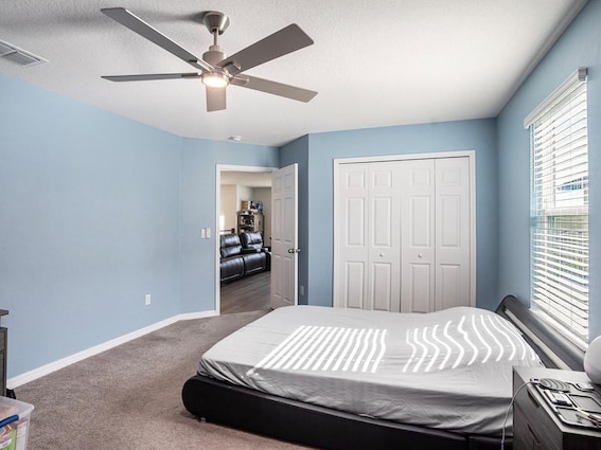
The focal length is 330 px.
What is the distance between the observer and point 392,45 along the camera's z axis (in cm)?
210

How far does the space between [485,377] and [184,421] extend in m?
1.82

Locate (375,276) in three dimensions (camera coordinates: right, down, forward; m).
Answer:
(0.91, 0.63, 3.99)

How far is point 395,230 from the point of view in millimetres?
3911

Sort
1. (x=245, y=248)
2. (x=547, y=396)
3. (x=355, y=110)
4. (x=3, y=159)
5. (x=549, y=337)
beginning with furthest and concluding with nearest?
(x=245, y=248), (x=355, y=110), (x=3, y=159), (x=549, y=337), (x=547, y=396)

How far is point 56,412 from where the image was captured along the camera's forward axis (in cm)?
227

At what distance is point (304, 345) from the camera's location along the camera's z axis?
2226mm

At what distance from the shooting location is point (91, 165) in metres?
3.26

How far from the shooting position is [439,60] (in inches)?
90.6

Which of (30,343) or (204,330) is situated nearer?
(30,343)

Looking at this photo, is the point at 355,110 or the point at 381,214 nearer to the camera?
the point at 355,110

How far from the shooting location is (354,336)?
2.40 meters

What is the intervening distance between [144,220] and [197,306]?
4.57 ft

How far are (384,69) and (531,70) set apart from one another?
1.08m

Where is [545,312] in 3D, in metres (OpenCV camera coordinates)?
(1.68, 0.60, 2.26)

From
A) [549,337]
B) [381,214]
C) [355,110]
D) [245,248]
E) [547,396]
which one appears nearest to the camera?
[547,396]

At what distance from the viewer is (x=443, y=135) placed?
372cm

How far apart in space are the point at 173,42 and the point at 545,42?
2.19 metres

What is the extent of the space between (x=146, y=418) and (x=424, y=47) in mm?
3010

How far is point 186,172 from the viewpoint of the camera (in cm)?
448

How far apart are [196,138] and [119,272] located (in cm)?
200

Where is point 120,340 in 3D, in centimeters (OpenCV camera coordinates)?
(-192, 123, 356)

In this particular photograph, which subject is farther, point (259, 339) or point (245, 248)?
point (245, 248)
